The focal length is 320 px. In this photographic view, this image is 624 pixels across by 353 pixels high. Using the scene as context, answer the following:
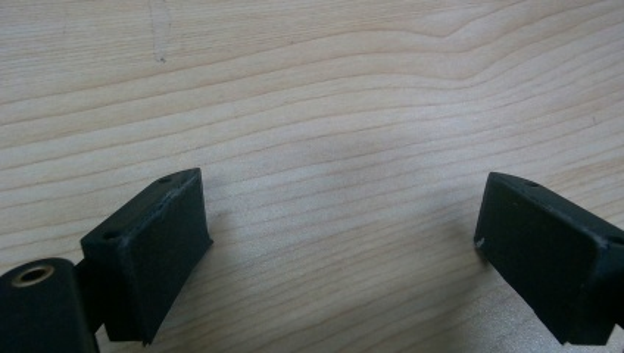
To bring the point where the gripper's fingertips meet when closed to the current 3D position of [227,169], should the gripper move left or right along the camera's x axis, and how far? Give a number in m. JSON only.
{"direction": "left", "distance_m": 0.039}

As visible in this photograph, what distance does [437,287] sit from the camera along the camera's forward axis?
9.2cm

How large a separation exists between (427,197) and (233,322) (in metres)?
0.071

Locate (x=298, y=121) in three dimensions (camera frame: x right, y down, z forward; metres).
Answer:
(-0.005, -0.021, 0.118)

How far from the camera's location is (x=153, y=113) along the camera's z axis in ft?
0.392

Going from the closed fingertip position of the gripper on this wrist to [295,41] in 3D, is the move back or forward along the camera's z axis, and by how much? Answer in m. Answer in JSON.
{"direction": "forward", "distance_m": 0.023}

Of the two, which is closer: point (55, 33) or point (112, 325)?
point (112, 325)

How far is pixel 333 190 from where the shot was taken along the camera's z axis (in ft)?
0.347

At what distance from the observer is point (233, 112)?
0.393 ft

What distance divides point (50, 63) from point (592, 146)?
0.695 ft

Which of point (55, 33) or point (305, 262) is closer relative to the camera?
point (305, 262)

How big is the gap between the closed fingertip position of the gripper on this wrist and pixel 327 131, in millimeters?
24

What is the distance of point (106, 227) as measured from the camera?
62mm

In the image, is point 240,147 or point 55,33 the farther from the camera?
point 55,33

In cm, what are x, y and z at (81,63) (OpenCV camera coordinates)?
(-9.5, -4.7, 13.0)

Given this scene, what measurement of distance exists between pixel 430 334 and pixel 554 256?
3.9 cm

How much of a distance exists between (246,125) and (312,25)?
5.9 cm

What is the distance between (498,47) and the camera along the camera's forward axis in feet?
0.446

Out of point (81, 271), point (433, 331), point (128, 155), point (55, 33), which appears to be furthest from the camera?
point (55, 33)

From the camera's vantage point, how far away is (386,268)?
0.095 metres

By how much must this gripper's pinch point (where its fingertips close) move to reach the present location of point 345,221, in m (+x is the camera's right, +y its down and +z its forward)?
(0.001, 0.007, -0.012)

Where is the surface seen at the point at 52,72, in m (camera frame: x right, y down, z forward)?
(-0.105, -0.042, 0.128)

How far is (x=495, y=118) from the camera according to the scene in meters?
0.119

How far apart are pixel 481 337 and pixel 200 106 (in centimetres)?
11.8

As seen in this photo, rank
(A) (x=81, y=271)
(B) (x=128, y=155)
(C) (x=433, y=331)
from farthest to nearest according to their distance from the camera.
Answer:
1. (B) (x=128, y=155)
2. (C) (x=433, y=331)
3. (A) (x=81, y=271)

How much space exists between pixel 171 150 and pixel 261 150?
0.032 meters

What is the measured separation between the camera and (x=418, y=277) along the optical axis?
94mm
